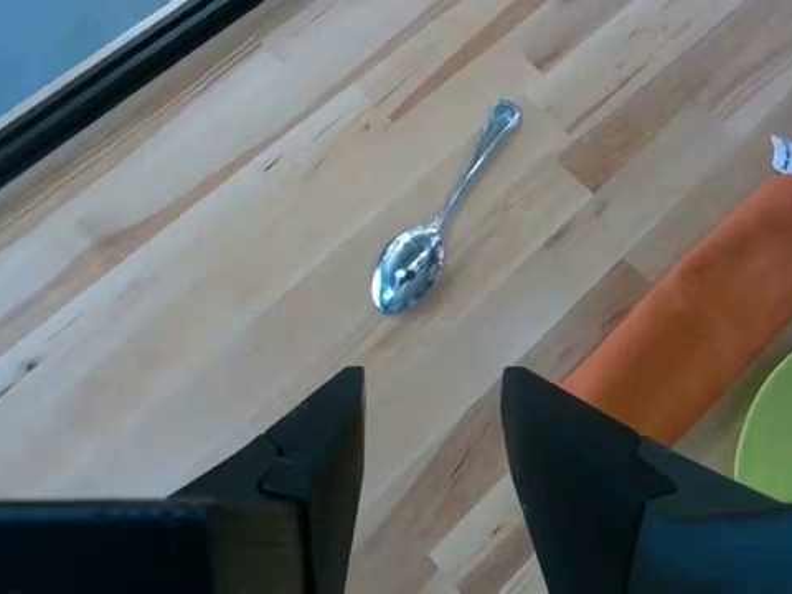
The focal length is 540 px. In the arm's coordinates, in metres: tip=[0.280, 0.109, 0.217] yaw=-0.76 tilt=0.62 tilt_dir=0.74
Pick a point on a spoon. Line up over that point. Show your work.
Spoon: pixel (408, 271)
Spot straight below the gripper: (395, 432)
Gap right in the image: about 0.009 m
Gap up in the image: about 0.102 m
Image right, in the arm's axes = (cos(yaw), sin(yaw)) = (cos(-0.76), sin(-0.76)) = (0.725, -0.689)
Image up, in the arm's axes = (-sin(yaw), cos(yaw)) = (0.689, 0.725)
Move = gap right * image right + gap up * image up = 0.009 * (0.725, -0.689) + 0.102 * (0.689, 0.725) = (0.077, 0.068) m
Goal = tip + move = (0.280, 0.109) + (0.077, 0.068) = (0.357, 0.177) m
Length of the move = sqrt(0.077^2 + 0.068^2) = 0.103 m
Lined up before the move (within 0.02 m)? 0.103 >= 0.02, so no
